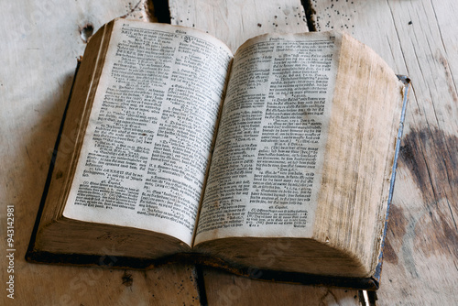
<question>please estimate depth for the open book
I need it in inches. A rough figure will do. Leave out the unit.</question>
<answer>24</answer>
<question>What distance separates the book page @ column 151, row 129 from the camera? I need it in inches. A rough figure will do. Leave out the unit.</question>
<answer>24</answer>
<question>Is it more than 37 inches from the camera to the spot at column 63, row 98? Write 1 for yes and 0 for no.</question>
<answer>0</answer>
